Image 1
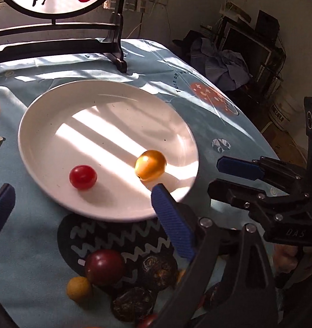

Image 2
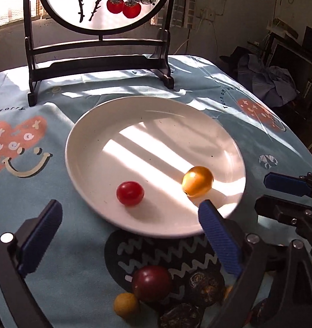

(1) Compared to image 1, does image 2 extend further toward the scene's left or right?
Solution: left
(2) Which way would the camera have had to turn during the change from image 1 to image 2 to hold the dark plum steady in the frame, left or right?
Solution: right
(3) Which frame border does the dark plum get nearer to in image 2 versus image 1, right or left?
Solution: right
